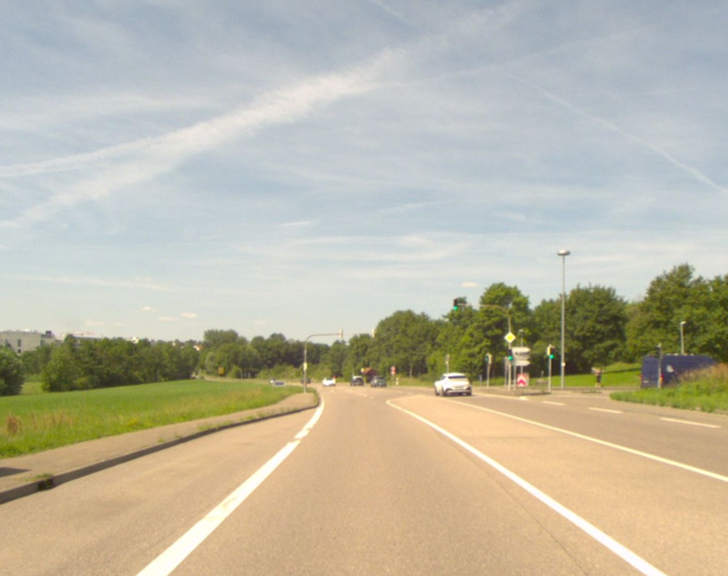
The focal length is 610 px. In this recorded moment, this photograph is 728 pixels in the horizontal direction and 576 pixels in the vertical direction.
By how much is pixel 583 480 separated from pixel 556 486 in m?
0.70

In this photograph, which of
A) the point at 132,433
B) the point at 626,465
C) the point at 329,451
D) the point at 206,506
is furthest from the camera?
the point at 132,433

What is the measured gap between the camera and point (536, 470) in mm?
9775

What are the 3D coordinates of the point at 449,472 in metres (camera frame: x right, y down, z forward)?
(1.45, 3.09, 9.90)

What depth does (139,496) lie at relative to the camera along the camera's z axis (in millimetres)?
8639

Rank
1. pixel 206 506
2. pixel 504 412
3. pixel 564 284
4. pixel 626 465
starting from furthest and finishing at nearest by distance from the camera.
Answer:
pixel 564 284 > pixel 504 412 > pixel 626 465 > pixel 206 506

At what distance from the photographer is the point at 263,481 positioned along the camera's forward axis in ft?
31.7

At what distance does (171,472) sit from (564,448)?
26.0ft

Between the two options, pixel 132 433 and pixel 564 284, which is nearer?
pixel 132 433

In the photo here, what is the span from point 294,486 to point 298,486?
85 mm

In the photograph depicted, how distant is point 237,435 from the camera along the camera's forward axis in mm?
17743

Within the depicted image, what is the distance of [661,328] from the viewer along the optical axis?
221 feet

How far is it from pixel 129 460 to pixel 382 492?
19.8 feet

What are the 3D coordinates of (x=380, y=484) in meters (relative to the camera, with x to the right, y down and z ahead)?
(0.26, 2.99, 8.98)

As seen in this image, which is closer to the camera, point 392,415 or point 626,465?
point 626,465

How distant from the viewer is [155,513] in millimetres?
7550

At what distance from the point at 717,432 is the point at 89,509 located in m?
14.1

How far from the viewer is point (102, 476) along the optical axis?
10.6 m

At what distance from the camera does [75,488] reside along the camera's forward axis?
31.4 ft

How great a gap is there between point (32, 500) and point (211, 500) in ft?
8.62

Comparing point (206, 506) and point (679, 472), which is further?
point (679, 472)

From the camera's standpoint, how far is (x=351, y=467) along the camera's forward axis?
1080 cm

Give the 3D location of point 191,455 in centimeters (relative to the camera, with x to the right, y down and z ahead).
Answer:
(-385, 376, 1340)
